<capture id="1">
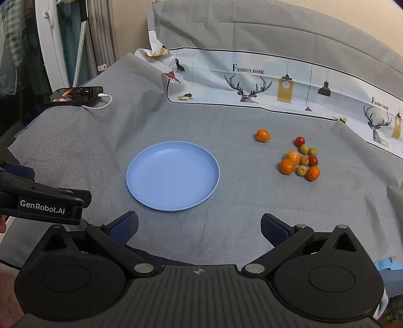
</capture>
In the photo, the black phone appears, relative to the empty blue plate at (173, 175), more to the left.
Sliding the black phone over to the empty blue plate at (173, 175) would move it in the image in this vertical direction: down.
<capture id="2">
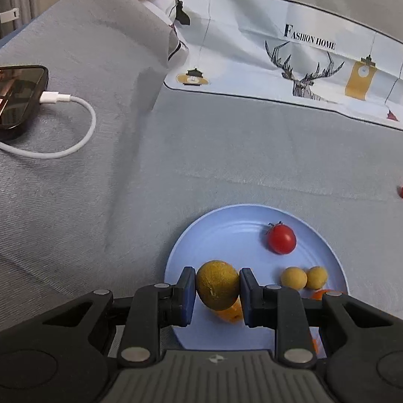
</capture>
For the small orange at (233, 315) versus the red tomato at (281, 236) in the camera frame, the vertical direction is down.
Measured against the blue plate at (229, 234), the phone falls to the left in the image.
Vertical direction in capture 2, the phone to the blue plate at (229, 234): down.
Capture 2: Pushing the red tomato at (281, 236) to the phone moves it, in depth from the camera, closer
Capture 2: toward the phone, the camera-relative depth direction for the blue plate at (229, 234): closer
